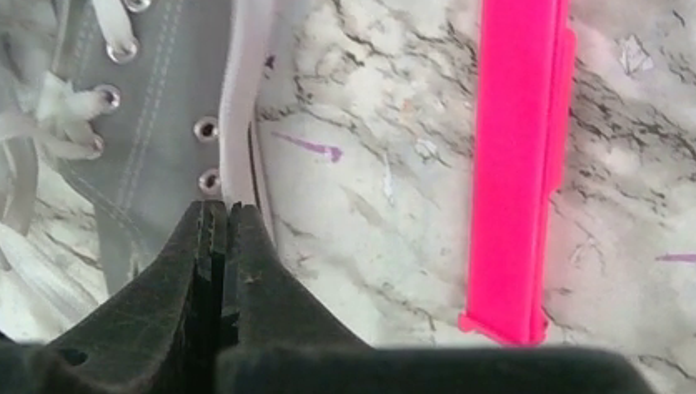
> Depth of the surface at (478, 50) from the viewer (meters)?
0.219
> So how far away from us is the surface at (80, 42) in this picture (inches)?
8.0
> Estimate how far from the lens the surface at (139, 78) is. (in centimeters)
21.0
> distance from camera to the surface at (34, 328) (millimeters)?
348
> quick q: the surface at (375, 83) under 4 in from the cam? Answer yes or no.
no
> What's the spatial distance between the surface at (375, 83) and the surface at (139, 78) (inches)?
3.1
